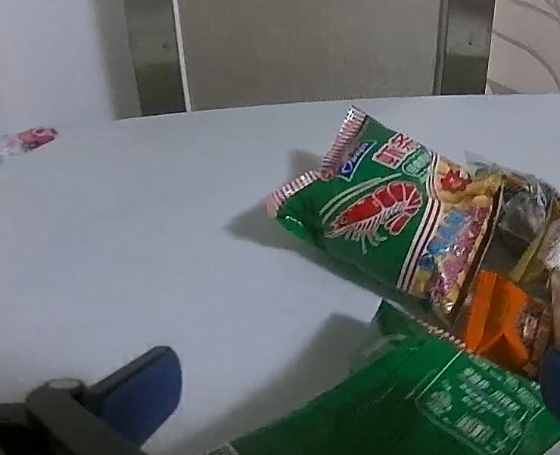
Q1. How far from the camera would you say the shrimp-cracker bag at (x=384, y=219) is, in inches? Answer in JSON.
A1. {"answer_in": 11.4}

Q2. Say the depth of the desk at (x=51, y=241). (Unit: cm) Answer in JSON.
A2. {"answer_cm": 37.2}

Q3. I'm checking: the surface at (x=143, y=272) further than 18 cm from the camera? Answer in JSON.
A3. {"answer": true}

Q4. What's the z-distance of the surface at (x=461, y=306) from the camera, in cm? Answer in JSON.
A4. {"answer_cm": 26.9}

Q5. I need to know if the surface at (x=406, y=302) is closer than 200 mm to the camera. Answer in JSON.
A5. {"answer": false}

